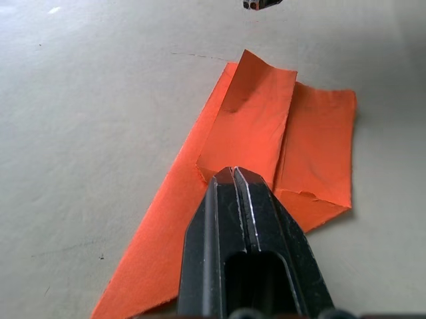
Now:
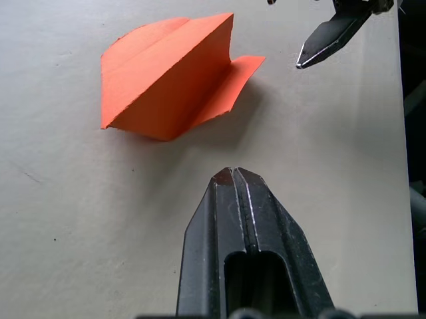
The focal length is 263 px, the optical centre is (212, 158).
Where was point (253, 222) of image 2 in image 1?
on the gripper
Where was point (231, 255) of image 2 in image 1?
on the gripper
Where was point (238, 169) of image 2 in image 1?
on the gripper
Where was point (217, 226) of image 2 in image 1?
on the gripper
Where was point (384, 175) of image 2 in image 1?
out of view
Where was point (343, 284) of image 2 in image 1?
out of view
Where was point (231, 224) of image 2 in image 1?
on the gripper
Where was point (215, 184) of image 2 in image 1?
on the gripper
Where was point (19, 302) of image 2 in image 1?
out of view
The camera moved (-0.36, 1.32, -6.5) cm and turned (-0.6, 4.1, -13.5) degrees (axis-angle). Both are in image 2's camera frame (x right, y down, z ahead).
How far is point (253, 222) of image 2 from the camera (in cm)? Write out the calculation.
Same point in image 1: it moves with the camera, so can't triangulate
Depth by eye ≈ 6.4 cm
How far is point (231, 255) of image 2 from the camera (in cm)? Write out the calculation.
Same point in image 1: it moves with the camera, so can't triangulate
Depth by eye ≈ 5.8 cm
